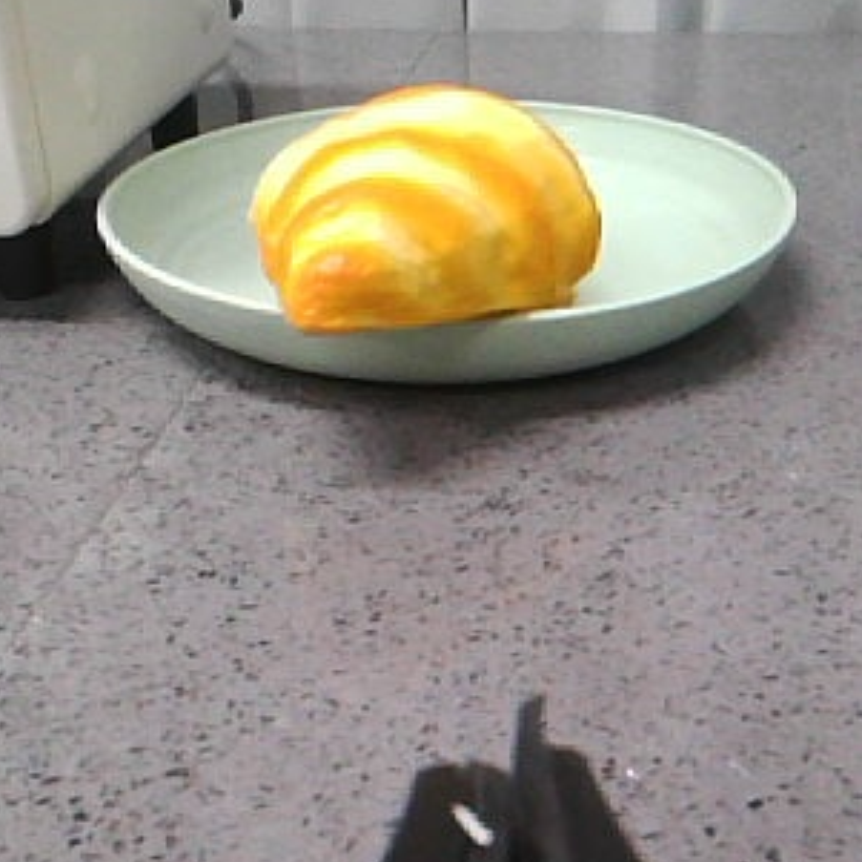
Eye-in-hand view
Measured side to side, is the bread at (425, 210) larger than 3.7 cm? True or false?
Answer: true
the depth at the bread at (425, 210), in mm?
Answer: 297
